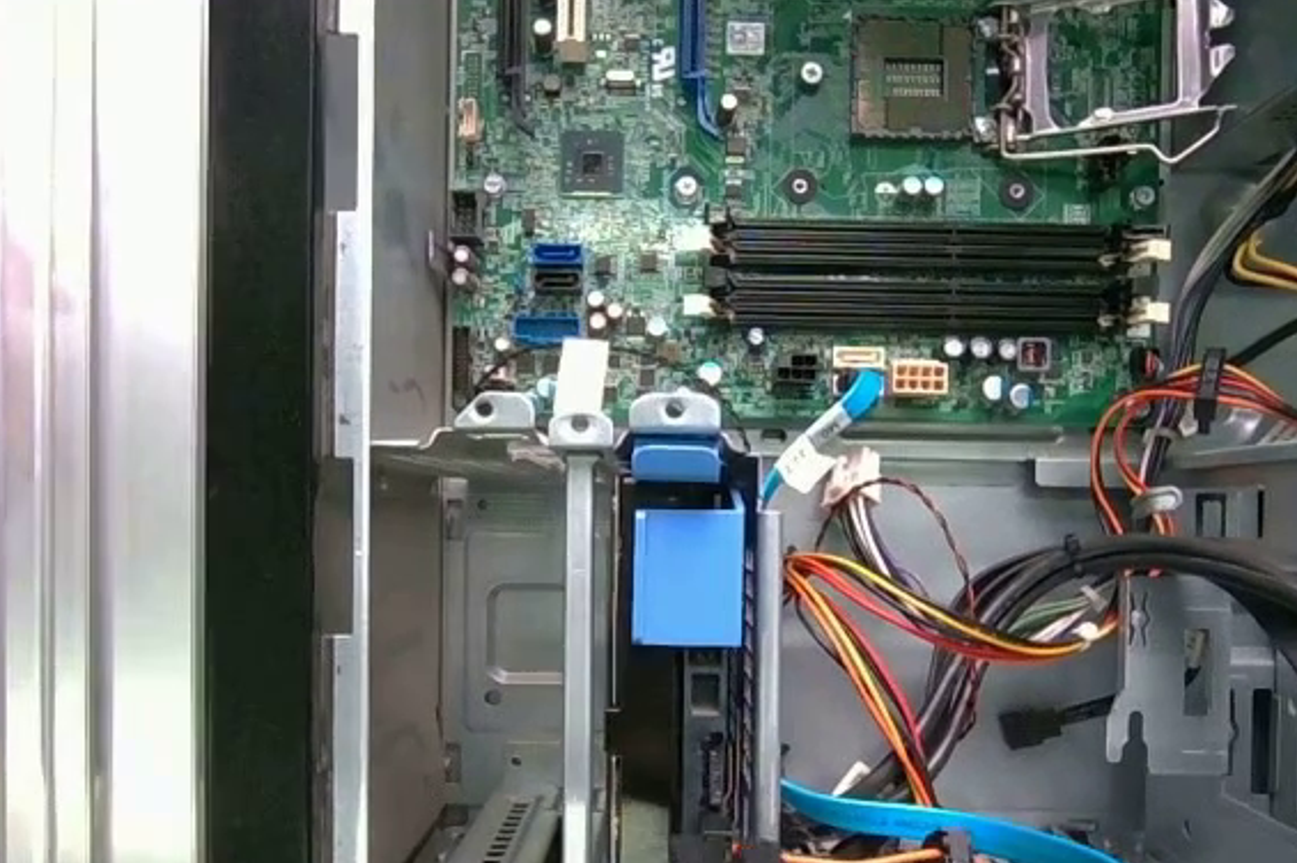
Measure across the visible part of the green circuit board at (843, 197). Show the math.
Real size ~ 24.4 cm
Edges: (455, 197), (1160, 197)
Size in the image = 1160 - 455 = 705 px
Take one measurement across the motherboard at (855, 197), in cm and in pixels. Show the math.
Real size ~ 24.5 cm
Edges: (451, 197), (1160, 197)
Size in the image = 1160 - 451 = 709 px
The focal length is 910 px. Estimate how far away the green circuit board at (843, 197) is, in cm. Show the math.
Distance from the camera = focal length * real size / size in the image = 910 * 24.4 / 705 = 31.5 cm
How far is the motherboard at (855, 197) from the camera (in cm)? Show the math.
Distance from the camera = focal length * real size / size in the image = 910 * 24.5 / 709 = 31.4 cm
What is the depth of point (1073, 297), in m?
0.310
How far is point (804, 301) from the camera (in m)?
0.310
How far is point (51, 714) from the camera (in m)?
0.336
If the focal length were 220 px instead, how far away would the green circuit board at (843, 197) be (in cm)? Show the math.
Distance from the camera = focal length * real size / size in the image = 220 * 24.4 / 705 = 7.6 cm
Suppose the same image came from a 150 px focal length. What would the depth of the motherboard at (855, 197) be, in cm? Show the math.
Distance from the camera = focal length * real size / size in the image = 150 * 24.5 / 709 = 5.2 cm
